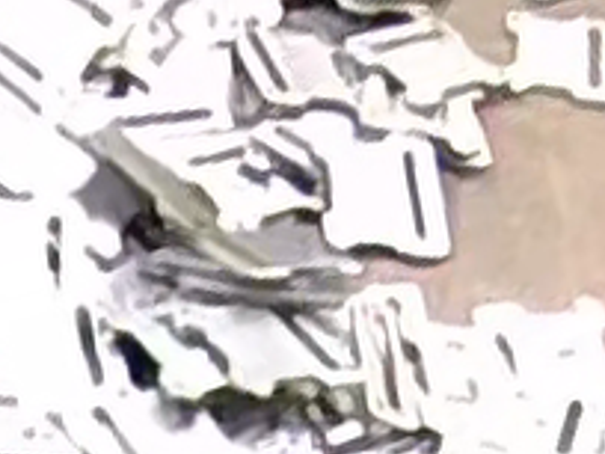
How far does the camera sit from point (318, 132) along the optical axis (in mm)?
688

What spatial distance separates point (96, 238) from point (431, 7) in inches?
7.37

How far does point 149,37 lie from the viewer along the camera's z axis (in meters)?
0.696

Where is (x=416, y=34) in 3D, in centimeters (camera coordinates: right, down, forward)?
(4.2, -7.1, 74.0)

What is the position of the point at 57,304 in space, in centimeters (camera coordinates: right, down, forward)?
(-7.4, 2.3, 60.7)

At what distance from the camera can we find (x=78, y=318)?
604 mm

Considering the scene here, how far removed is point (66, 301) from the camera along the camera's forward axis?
609 millimetres

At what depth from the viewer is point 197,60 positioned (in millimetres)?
700

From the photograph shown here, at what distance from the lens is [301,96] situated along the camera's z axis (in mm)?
699

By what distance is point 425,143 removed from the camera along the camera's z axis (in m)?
0.689

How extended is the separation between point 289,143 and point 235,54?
4.3 centimetres

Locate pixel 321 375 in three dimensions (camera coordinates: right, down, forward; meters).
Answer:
(0.006, 0.044, 0.588)

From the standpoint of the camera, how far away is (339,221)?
663 mm

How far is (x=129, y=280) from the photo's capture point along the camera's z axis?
24.38 inches
